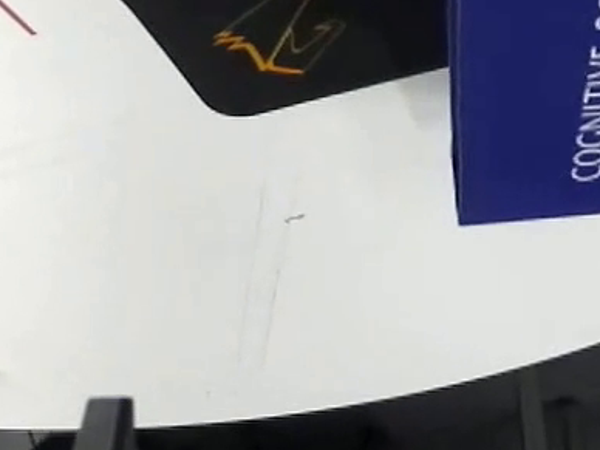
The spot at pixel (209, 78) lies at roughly 47 cm from the camera.
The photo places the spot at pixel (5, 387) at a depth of 82 cm.
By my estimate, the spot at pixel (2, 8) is 44 cm from the camera.
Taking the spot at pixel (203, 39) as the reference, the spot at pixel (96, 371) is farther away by 34 cm.
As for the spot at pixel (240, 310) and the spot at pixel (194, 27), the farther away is the spot at pixel (240, 310).
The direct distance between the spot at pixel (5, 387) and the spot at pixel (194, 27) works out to 47 cm.
